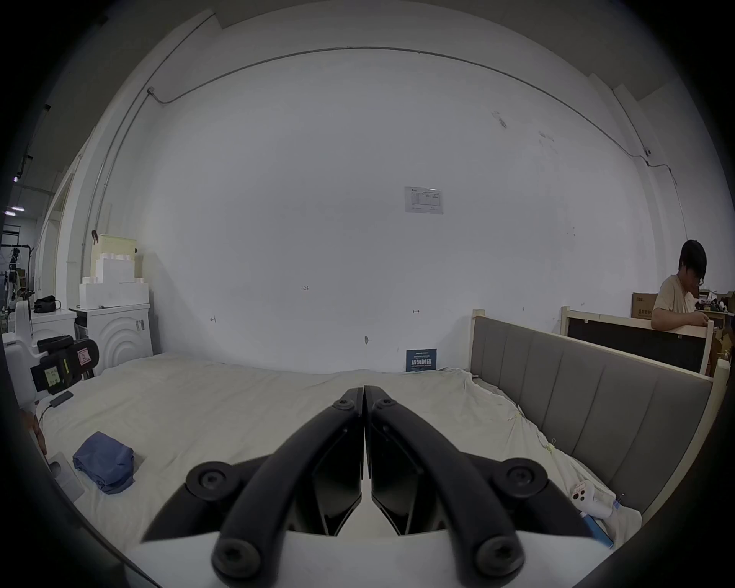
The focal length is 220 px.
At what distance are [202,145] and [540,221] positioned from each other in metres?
2.610

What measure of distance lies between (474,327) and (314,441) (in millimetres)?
1168

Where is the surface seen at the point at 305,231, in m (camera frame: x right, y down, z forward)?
(-0.348, -0.351, 1.151)

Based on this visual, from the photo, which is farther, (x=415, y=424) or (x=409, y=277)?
(x=409, y=277)

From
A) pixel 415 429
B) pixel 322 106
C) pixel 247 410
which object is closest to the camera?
pixel 415 429

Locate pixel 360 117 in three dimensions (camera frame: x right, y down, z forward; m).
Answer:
(-0.050, -1.167, 1.123)

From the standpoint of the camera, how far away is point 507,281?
1.172 metres

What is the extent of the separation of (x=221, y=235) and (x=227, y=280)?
0.298 meters

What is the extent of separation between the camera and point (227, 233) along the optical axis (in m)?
1.143

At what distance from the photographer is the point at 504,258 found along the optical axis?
1167 mm

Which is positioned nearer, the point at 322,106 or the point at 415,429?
the point at 415,429

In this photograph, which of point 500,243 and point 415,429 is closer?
point 415,429

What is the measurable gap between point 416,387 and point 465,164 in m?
1.343

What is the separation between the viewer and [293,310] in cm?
116.2

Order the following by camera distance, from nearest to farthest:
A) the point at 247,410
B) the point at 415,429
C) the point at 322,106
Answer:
the point at 415,429 < the point at 247,410 < the point at 322,106

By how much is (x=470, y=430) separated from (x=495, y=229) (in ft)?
3.719

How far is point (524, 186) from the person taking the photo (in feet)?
3.775

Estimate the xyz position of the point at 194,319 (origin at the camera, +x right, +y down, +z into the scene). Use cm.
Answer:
(-116.8, 16.4, 115.4)

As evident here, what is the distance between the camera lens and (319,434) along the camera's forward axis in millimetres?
65

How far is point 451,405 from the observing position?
0.709 m

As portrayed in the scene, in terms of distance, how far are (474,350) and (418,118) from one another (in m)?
1.500

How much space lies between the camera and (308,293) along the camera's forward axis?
1.161m

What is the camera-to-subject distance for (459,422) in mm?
593
